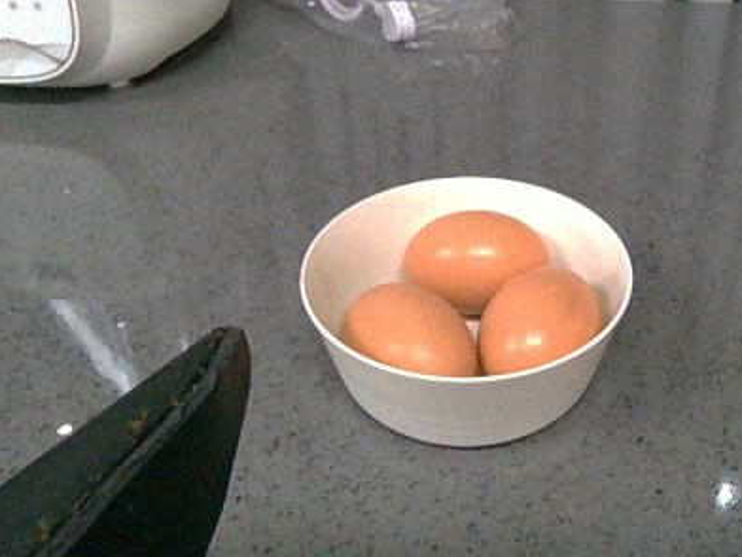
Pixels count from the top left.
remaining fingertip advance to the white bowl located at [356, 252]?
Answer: Approx. 169 millimetres
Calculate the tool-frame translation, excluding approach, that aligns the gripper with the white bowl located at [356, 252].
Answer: Left by 58 millimetres, down by 102 millimetres
